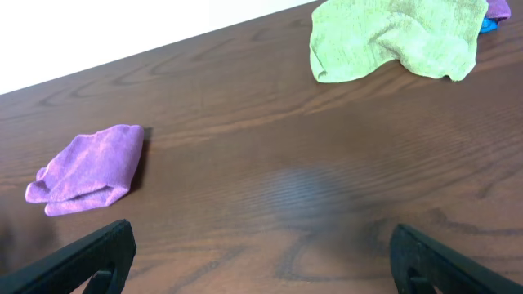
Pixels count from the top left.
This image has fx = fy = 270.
Query: Relative to the TCP, is the green cloth at pixel (x=369, y=32) off to the right?
Result: Yes.
Query: In the wrist cam, what up/down offset separates the end effector's pointing axis from the green cloth at pixel (x=369, y=32) (centimetres)? Answer in a sentence.
Result: To bring the jaws onto the green cloth at pixel (x=369, y=32) vertically in the wrist view, the gripper should travel 6.2 cm up.
Query: How far does the arm still need to advance before the fingertips are even with the green cloth at pixel (x=369, y=32) (centimetres)? Answer in a sentence.
Result: Looking down the gripper's axis, the fingertips are behind the green cloth at pixel (x=369, y=32) by 38.0 cm.
